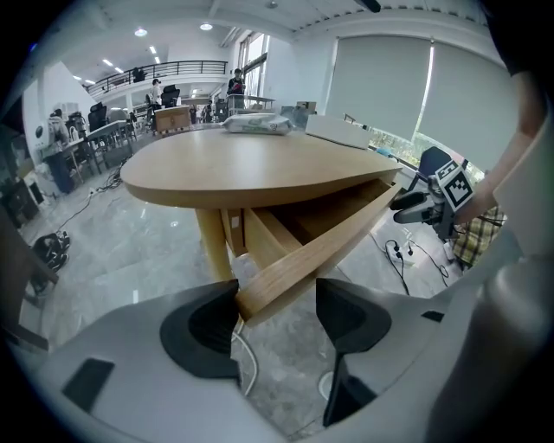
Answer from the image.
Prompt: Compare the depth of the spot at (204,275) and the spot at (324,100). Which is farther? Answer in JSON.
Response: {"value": "spot at (324,100)"}

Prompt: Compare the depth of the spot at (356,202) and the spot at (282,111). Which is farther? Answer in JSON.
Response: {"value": "spot at (282,111)"}

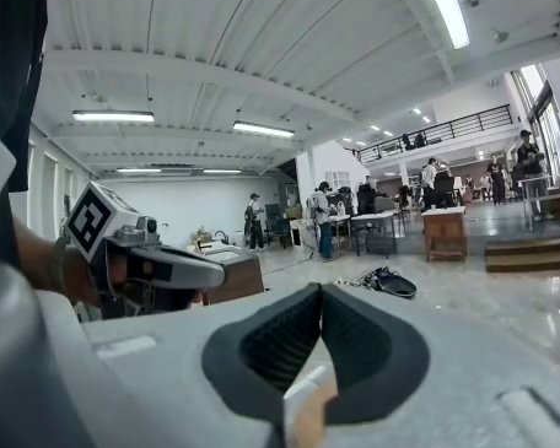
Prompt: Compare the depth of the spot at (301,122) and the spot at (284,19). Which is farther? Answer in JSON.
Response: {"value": "spot at (301,122)"}

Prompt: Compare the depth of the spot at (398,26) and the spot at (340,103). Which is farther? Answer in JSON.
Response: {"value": "spot at (340,103)"}

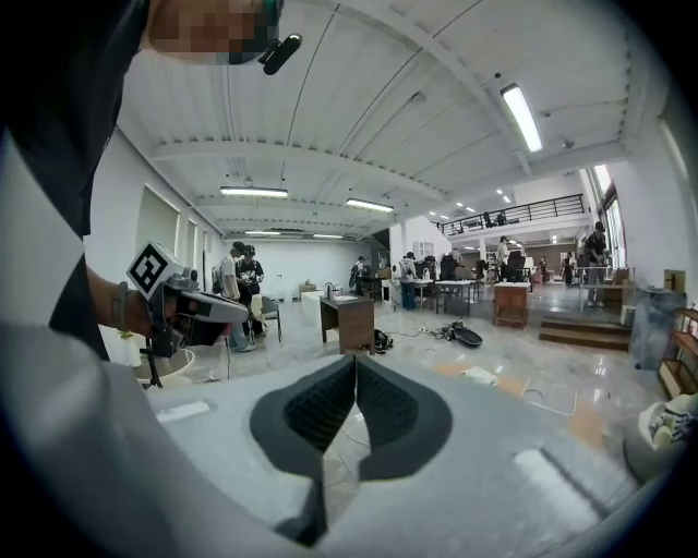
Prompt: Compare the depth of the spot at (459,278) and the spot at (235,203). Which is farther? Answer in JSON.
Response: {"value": "spot at (459,278)"}

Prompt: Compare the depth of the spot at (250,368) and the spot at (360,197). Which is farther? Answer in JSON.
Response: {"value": "spot at (360,197)"}

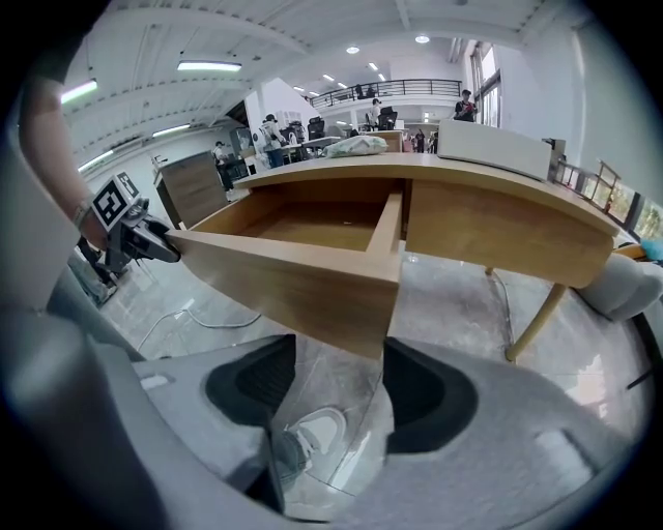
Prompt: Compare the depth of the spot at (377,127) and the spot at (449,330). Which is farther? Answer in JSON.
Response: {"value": "spot at (377,127)"}

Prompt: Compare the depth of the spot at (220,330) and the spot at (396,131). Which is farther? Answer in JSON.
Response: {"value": "spot at (396,131)"}

